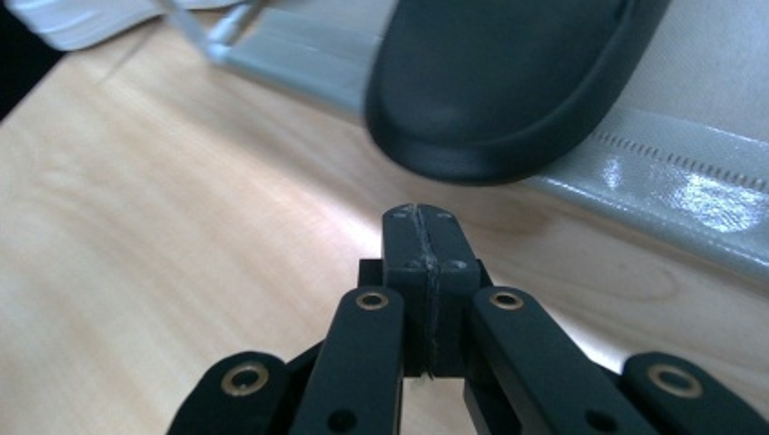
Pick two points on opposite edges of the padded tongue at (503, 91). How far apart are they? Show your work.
Actual size ≈ 8.2 cm
Edges: (369, 91), (619, 91)
Size in pixels = 619 − 369 = 250 px
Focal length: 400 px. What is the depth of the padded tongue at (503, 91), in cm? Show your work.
Depth = focal length × actual size ÷ size in pixels = 400 × 8.2 ÷ 250 = 13.1 cm
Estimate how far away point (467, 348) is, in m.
0.077
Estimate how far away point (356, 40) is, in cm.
20.4
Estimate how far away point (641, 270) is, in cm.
12.5
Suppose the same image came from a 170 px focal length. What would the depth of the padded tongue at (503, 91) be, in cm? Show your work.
Depth = focal length × actual size ÷ size in pixels = 170 × 8.2 ÷ 250 = 5.6 cm
